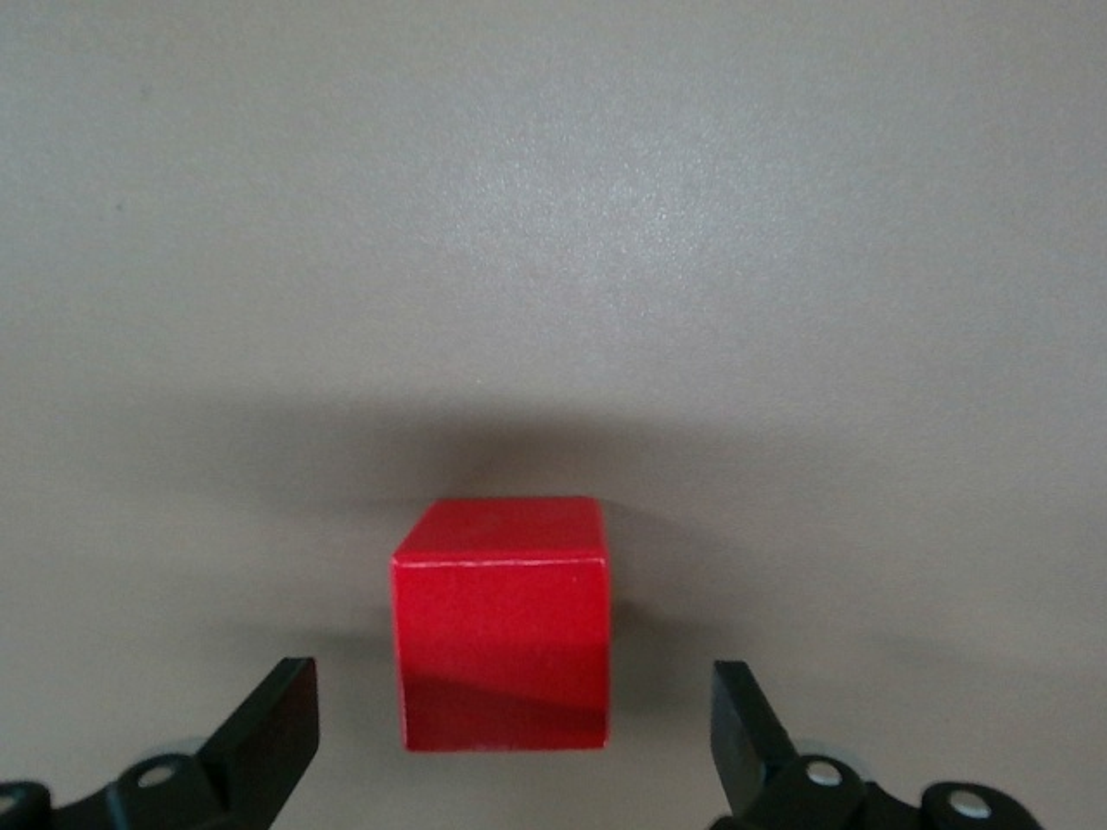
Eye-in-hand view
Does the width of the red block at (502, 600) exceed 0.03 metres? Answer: yes
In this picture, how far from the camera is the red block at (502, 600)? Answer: approximately 144 millimetres
